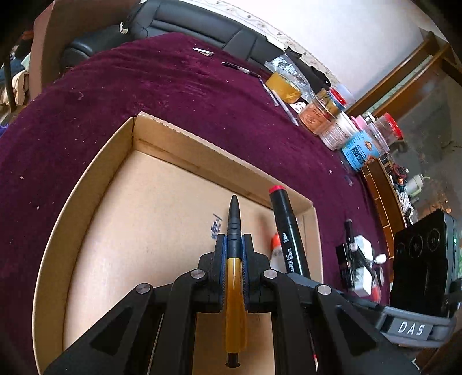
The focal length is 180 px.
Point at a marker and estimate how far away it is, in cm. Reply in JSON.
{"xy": [285, 230], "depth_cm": 12.3}
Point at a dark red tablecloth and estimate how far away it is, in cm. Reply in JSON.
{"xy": [173, 86], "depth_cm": 21.4}
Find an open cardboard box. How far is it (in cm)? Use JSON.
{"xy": [184, 150], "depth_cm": 14.5}
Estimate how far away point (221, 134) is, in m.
0.21
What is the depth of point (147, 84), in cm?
18.8
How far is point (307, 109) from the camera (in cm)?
39.0
